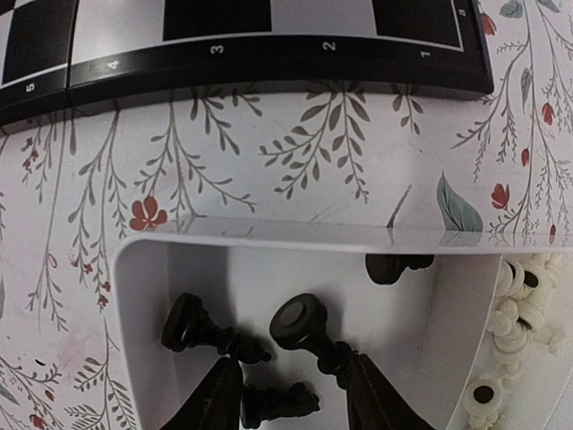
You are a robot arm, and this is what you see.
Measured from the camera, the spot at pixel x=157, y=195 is 4 inches away.
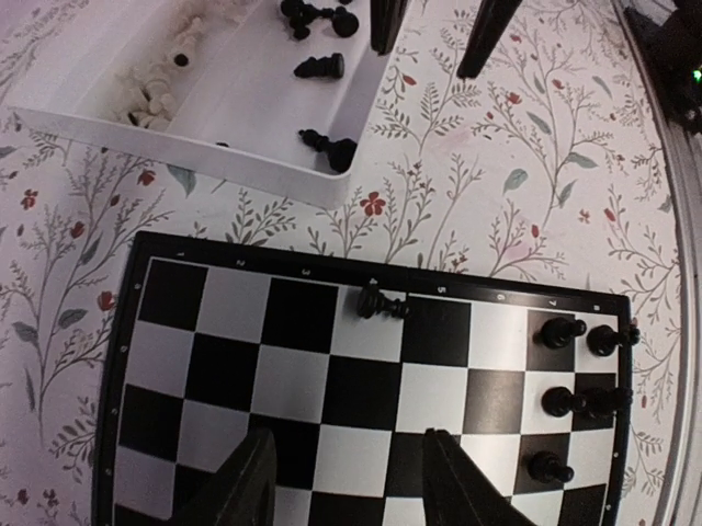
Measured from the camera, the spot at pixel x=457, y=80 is 9 inches away.
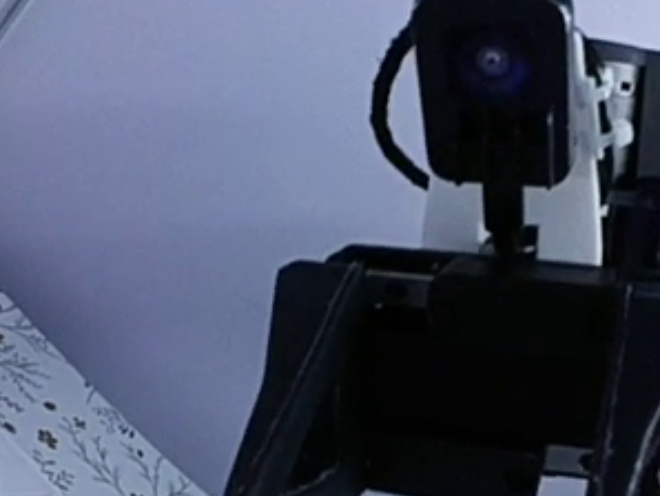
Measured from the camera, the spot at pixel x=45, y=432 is 20 inches away.
